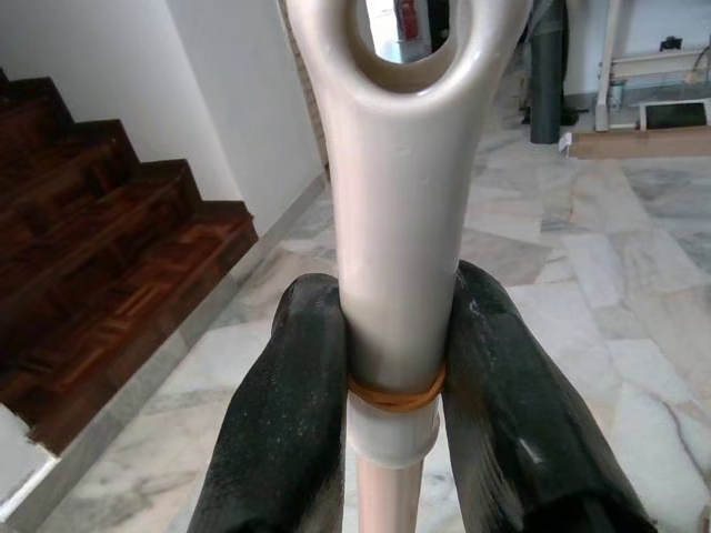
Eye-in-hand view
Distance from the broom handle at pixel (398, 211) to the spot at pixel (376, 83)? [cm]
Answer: 1.8 centimetres
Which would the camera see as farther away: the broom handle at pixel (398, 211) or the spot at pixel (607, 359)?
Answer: the spot at pixel (607, 359)
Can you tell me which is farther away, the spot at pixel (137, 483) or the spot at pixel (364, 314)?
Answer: the spot at pixel (137, 483)
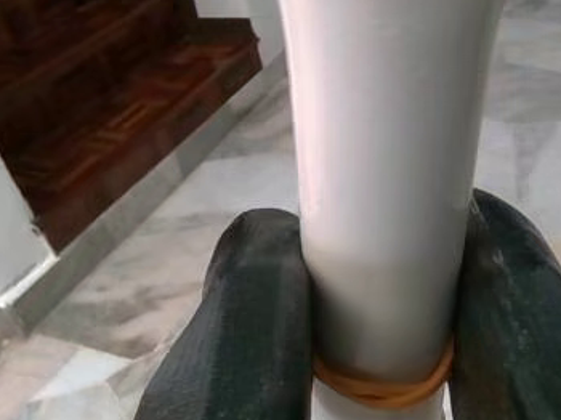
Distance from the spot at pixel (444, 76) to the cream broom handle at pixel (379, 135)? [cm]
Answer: 0.9 centimetres
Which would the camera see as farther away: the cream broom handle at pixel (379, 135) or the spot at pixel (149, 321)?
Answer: the spot at pixel (149, 321)
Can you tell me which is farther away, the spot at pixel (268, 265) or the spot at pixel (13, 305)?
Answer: the spot at pixel (13, 305)
